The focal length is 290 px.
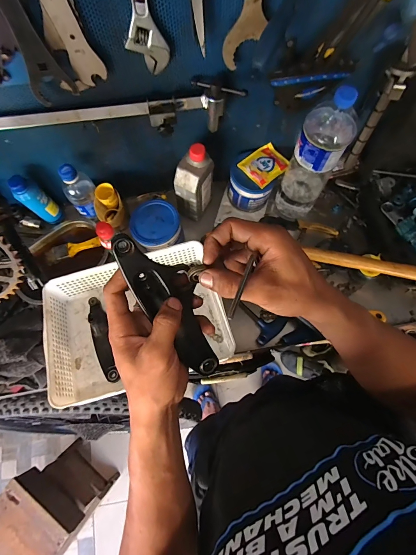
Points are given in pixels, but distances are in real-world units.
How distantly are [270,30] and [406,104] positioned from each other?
12.21 inches

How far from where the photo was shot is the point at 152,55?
0.43 m

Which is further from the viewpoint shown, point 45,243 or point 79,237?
point 79,237

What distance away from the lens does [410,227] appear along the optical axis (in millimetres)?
606

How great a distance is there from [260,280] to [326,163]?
356 mm

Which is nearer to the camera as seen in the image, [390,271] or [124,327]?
[124,327]

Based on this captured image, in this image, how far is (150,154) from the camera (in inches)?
23.88

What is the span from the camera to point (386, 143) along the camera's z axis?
0.60 meters

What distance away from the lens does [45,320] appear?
547 mm

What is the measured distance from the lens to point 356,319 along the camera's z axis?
0.30 meters

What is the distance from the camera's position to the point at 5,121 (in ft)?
1.56

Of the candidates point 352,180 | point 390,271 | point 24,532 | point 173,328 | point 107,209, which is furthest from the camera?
point 24,532

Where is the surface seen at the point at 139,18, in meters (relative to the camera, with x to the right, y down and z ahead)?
(-0.090, -0.341, 0.385)

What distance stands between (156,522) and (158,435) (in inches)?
3.88

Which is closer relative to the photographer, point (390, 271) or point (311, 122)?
point (311, 122)

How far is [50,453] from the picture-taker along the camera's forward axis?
1.32 metres

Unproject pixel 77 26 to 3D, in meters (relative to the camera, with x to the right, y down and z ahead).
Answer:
(-0.168, -0.324, 0.377)

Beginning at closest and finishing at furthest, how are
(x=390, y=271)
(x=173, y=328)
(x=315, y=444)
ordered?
(x=173, y=328) < (x=315, y=444) < (x=390, y=271)

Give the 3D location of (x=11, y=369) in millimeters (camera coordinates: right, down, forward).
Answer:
(-354, 166, 525)

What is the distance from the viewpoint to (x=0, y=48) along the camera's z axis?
378 millimetres

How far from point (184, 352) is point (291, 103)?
1.610 ft

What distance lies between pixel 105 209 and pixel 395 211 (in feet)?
2.08

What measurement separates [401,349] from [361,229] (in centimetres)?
42.9
